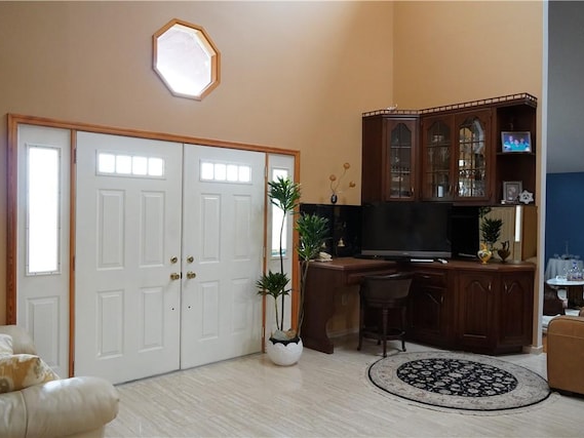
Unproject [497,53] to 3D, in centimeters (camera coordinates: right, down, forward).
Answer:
(231, -186, 541)

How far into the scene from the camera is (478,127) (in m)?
5.29

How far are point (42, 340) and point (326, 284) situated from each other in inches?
101

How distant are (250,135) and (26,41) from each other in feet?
6.71

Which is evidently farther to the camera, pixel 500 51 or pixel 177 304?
pixel 500 51

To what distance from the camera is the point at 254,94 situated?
4854 millimetres

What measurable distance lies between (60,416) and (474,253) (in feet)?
15.3

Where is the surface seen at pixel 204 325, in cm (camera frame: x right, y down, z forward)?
(-81, 100, 453)

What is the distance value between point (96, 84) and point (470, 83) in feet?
13.5

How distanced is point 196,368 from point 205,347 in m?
0.21

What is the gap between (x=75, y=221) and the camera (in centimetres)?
373

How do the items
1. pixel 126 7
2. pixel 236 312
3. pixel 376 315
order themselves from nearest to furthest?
1. pixel 126 7
2. pixel 236 312
3. pixel 376 315

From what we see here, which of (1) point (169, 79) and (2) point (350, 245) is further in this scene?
(2) point (350, 245)

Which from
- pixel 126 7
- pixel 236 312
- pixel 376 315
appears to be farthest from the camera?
pixel 376 315

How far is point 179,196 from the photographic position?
4.32 metres

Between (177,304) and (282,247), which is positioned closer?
(177,304)

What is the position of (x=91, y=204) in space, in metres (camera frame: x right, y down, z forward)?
(-1.57, -0.11, 3.82)

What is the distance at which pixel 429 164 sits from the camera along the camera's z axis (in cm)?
568

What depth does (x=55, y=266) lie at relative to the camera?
366 cm

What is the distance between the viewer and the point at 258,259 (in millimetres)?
4924

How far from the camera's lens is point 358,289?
5859mm

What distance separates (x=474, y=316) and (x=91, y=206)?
379cm

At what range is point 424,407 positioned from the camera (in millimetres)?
3545
